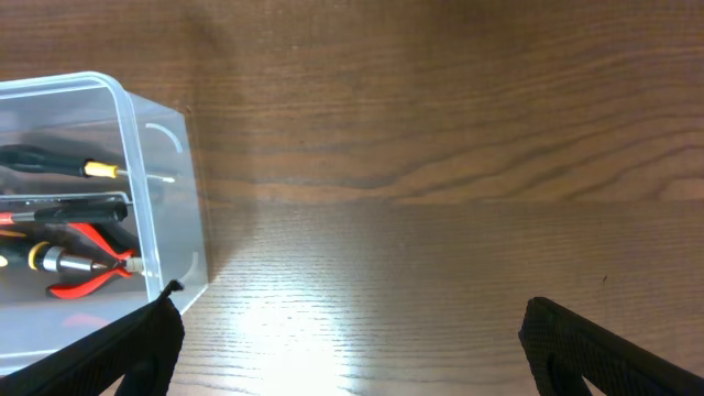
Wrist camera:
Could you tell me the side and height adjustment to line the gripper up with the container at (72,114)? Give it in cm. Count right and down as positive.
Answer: (-24.6, -0.7)
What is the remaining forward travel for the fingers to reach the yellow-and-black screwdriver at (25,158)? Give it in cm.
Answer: 21.9
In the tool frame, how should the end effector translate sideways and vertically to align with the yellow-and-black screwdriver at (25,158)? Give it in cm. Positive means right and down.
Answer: (-28.2, 2.7)
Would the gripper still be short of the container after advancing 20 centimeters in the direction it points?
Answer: yes
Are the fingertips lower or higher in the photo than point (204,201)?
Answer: lower
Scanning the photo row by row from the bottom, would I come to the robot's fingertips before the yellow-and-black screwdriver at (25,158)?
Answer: yes
